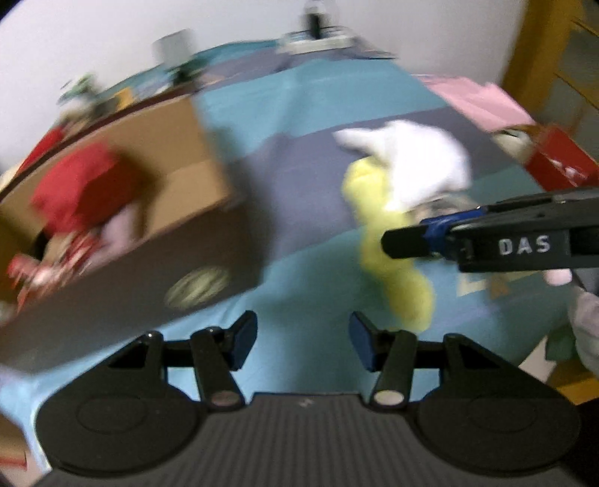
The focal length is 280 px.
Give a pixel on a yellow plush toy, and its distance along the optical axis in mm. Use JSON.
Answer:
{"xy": [373, 248], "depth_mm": 223}

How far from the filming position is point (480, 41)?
2.274 ft

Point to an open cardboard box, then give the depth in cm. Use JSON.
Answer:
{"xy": [180, 150], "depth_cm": 30.2}

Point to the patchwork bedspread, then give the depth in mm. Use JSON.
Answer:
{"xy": [318, 94], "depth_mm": 408}

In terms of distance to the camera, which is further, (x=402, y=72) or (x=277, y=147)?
(x=402, y=72)

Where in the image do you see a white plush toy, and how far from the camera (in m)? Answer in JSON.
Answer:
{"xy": [416, 161], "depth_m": 0.223}

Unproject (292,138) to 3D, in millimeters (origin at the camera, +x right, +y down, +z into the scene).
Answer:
(-18, -143, 343)

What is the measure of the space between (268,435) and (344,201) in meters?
0.260

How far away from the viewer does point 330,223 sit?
0.272 metres

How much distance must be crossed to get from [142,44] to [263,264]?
59.1 cm

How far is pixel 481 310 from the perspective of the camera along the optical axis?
0.220m

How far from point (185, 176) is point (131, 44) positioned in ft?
1.435

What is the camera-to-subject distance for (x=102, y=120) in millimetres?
228

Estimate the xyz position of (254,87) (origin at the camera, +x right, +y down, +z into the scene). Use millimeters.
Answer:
(-92, -282, 426)

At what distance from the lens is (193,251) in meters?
0.166

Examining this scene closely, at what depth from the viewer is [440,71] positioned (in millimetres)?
790

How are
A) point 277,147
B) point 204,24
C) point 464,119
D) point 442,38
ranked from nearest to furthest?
1. point 277,147
2. point 464,119
3. point 204,24
4. point 442,38

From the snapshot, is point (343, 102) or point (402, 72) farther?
point (402, 72)

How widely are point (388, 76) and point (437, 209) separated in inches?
15.31

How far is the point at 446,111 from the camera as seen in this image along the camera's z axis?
1.321 feet

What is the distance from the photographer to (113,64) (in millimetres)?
409
